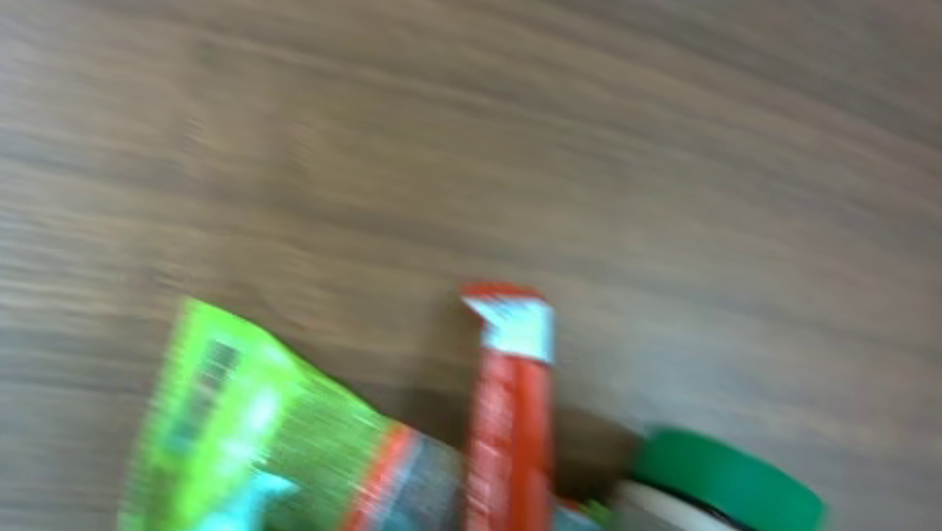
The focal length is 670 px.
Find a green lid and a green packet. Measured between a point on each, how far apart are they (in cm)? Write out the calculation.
Green lid: pixel (690, 466), depth: about 23.3 cm
Green packet: pixel (249, 414), depth: about 21.5 cm
Offset in the image plane: about 15.2 cm
Depth offset = 23.3 - 21.5 = 1.8 cm
Total distance = sqrt(offset in the image plane^2 + depth offset^2) = sqrt(15.2^2 + 1.8^2) = 15.3 cm
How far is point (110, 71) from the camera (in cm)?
21.1
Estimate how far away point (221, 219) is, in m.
0.22
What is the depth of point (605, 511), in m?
0.25
